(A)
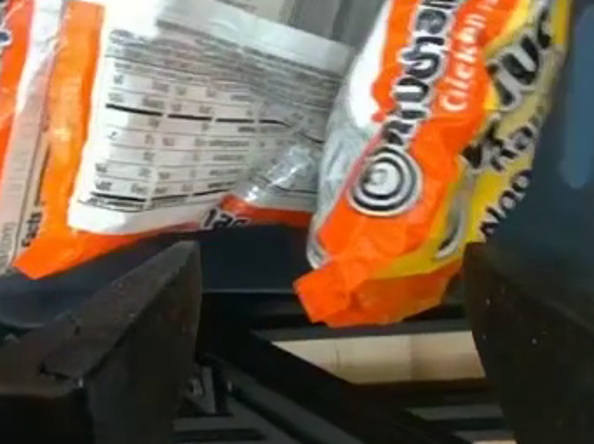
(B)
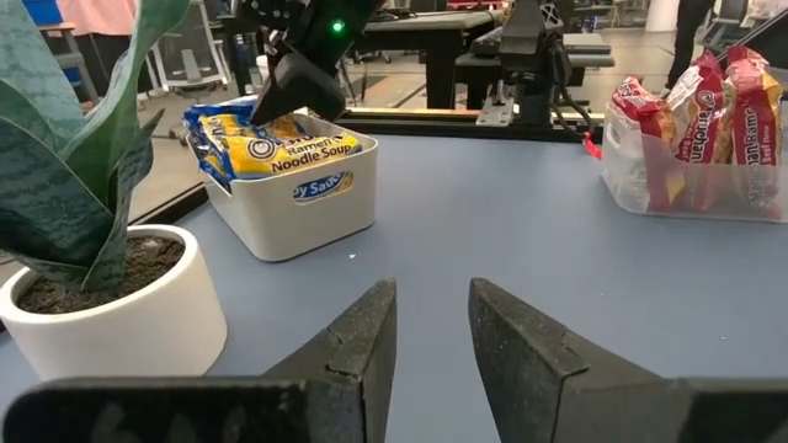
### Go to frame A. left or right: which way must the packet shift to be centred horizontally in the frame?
Left

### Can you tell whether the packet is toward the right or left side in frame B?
Right

